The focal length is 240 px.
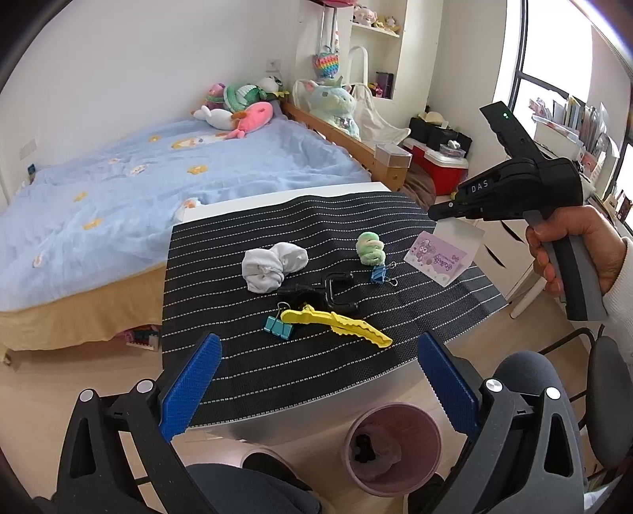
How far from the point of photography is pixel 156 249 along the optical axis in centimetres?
41.9

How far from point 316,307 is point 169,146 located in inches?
43.33

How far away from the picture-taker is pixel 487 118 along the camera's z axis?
0.154m

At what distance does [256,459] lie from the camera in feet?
1.467

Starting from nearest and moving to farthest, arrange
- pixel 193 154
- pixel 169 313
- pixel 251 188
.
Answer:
pixel 169 313 → pixel 251 188 → pixel 193 154

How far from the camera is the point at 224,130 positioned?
100.4 centimetres

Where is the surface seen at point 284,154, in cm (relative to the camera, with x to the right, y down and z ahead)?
(-11.7, -38.2, 74.8)

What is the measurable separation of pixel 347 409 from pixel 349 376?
0.551 ft

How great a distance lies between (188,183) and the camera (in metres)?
0.573

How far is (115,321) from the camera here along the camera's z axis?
47.4 cm

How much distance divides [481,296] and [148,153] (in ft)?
4.128

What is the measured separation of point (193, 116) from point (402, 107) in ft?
4.441

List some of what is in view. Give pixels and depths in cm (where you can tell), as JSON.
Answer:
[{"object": "tabletop", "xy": [316, 218], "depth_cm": 35.6}, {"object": "pink trash bin", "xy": [392, 450], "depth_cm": 47.5}, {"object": "folded purple-and-white paper packet", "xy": [440, 257]}]

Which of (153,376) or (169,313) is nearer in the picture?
(169,313)

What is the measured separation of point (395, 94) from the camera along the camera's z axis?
1258 mm

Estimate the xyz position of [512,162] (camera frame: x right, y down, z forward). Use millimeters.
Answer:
(152, -83, 133)

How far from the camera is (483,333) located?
2.596 feet
